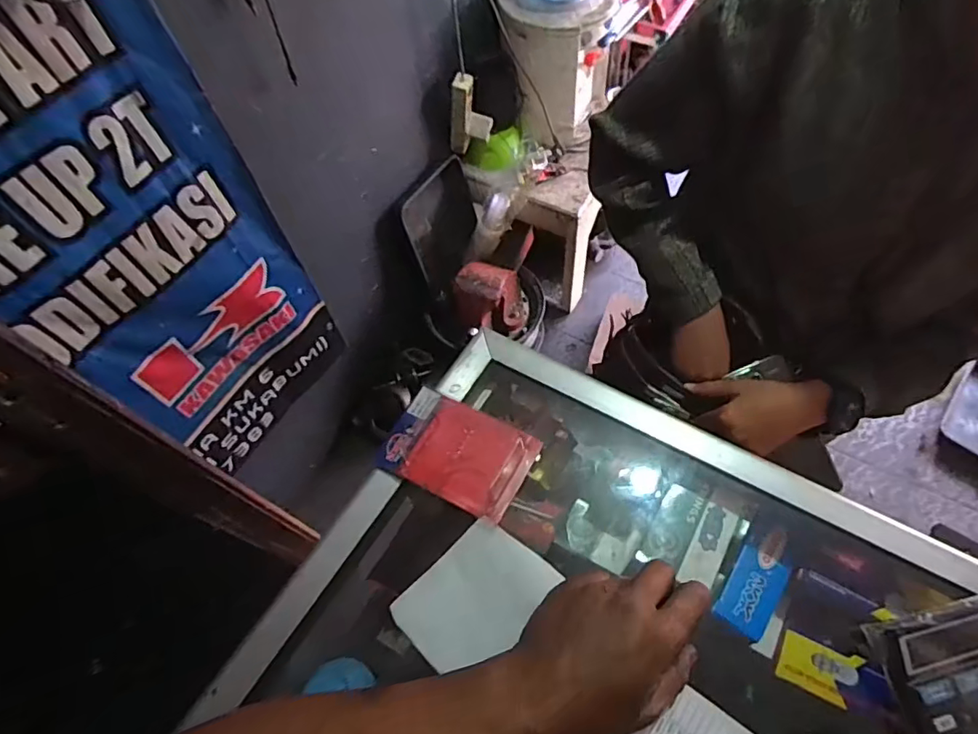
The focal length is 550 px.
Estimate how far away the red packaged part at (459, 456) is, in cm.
44.2
